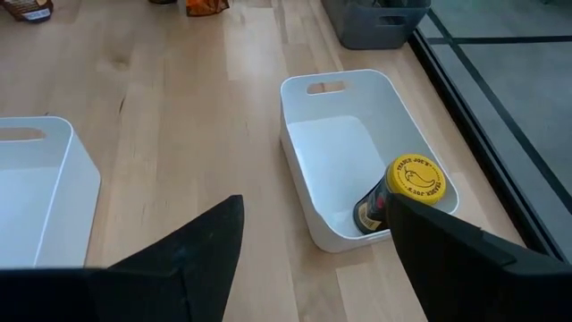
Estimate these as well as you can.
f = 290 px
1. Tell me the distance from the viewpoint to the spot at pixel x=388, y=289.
30.4 cm
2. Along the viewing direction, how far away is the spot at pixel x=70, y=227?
25.7 cm
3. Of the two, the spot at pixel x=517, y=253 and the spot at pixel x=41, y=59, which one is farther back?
the spot at pixel x=41, y=59
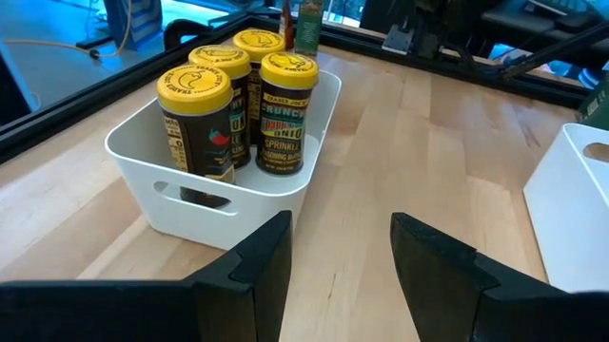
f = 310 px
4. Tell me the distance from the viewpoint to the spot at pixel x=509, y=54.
77.9 cm
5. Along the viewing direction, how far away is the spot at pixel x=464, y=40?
81.5 cm
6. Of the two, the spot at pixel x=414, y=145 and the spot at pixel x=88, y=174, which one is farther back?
the spot at pixel x=414, y=145
